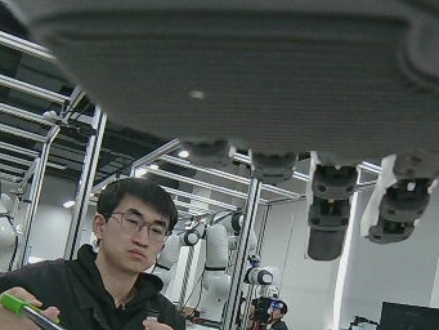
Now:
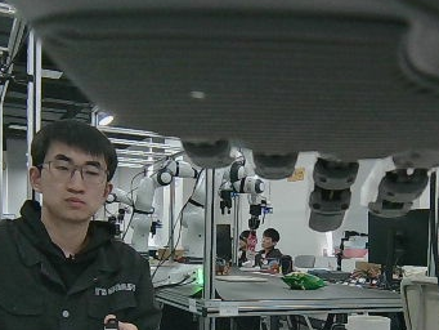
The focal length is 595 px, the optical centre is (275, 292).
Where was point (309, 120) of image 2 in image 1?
on the gripper
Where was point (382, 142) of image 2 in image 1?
on the gripper
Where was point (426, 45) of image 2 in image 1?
on the gripper
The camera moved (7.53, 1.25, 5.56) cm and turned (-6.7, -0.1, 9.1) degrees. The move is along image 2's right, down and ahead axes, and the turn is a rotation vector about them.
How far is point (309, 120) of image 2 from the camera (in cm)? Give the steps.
Match in image 1: it moves with the camera, so can't triangulate
Estimated depth ≈ 9.5 cm
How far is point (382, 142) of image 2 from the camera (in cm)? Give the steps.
Match in image 1: it moves with the camera, so can't triangulate
Estimated depth ≈ 10.0 cm
